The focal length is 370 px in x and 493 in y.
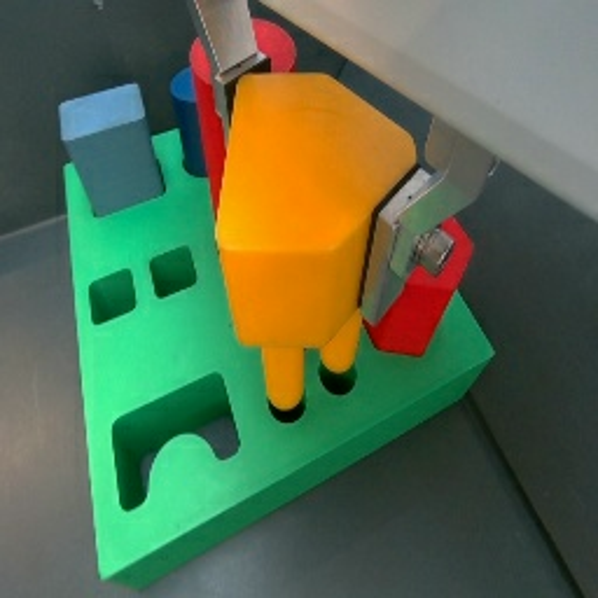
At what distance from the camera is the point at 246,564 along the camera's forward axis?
21.1 centimetres

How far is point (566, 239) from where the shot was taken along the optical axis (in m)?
0.224

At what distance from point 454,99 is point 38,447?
0.909ft

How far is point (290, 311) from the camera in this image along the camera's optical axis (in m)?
0.117

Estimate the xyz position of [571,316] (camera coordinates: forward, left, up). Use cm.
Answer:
(21.8, -16.9, -0.8)

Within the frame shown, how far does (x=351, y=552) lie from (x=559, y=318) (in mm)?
166

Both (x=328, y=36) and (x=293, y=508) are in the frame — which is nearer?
(x=328, y=36)

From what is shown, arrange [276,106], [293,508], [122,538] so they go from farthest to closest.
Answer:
1. [293,508]
2. [122,538]
3. [276,106]

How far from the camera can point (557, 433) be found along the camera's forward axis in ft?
0.712

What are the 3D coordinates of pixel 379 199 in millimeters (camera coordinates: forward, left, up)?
(109, -26, 22)

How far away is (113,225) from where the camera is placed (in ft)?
0.834

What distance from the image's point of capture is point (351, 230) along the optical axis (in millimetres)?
103

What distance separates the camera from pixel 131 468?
0.212 metres

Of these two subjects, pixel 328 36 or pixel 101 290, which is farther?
pixel 101 290

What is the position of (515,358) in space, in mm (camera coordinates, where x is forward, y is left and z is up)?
(236, -146, -29)

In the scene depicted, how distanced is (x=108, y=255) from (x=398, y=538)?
9.01 inches

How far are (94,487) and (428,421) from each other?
205 millimetres

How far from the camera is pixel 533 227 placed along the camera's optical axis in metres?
0.237

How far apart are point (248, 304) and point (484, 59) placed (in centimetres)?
7.7

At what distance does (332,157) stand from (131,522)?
15.6 cm

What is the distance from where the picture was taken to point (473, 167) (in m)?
0.090

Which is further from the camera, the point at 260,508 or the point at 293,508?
the point at 293,508

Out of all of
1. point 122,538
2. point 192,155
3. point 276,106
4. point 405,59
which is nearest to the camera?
point 405,59
